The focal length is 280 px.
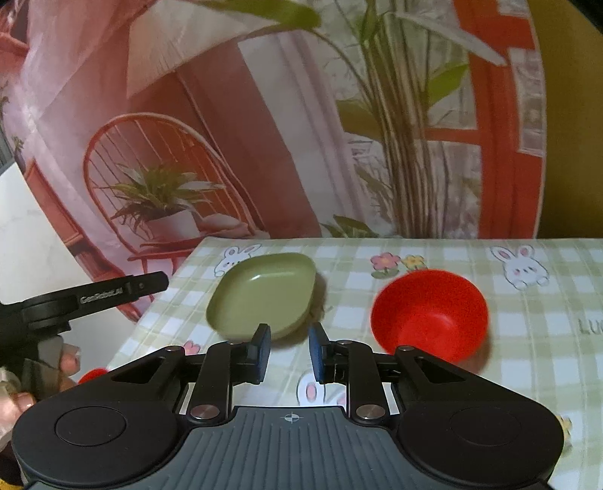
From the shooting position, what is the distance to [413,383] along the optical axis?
6.5cm

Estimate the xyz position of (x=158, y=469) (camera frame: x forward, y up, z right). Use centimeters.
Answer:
(3.7, -3.7, -2.4)

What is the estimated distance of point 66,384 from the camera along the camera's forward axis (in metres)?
0.146

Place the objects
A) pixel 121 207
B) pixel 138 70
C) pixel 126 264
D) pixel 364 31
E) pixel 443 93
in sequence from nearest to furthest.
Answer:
pixel 364 31 < pixel 443 93 < pixel 138 70 < pixel 121 207 < pixel 126 264

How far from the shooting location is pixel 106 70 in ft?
1.065

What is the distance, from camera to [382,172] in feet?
1.250

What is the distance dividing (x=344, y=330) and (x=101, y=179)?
59.7 centimetres

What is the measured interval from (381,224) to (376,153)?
134 millimetres

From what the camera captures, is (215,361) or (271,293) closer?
(215,361)

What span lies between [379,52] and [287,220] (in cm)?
33.8

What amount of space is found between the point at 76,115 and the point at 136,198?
0.245 meters

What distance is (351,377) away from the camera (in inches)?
2.85

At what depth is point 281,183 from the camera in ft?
1.507

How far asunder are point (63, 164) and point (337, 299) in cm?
70.0

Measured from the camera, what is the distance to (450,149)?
12.26 inches

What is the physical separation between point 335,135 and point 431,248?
0.698 ft

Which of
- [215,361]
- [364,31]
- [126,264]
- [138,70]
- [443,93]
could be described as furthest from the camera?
[126,264]

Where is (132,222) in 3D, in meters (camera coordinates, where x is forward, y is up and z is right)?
(0.615, 0.100, -0.385)

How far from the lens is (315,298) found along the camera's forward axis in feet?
1.211

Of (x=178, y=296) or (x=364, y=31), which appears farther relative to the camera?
(x=178, y=296)

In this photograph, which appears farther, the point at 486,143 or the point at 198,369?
the point at 486,143

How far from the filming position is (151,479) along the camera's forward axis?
0.034 metres

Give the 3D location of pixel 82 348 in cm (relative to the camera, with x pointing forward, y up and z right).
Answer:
(94.0, -36.8, -89.5)
